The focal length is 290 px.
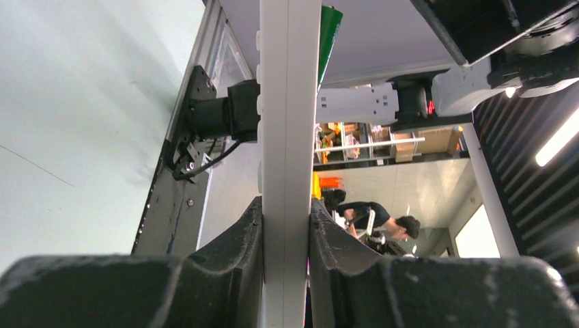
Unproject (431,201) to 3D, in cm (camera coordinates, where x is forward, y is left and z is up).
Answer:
(453.7, -217.3, -57.1)

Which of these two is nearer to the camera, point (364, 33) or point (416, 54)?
point (364, 33)

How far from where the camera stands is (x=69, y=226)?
263 millimetres

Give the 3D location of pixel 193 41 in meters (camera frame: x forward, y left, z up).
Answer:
(0.509, 0.171, 0.214)

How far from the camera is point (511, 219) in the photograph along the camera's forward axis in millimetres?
3576

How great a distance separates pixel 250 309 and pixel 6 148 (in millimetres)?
254

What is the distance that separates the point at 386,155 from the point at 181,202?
420.4 centimetres

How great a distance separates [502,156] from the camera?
370.5cm

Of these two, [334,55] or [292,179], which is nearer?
[292,179]

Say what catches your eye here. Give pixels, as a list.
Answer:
- dark-haired person (381, 214)

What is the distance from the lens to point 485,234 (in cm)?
397.0

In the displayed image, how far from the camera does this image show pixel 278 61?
0.09 metres

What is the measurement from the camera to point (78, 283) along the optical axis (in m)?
0.03

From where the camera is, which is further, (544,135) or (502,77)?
(544,135)

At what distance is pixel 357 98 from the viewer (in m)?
0.45

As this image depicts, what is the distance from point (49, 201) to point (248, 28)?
1.837 ft

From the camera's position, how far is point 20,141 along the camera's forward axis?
0.759ft

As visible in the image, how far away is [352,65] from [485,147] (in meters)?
4.20
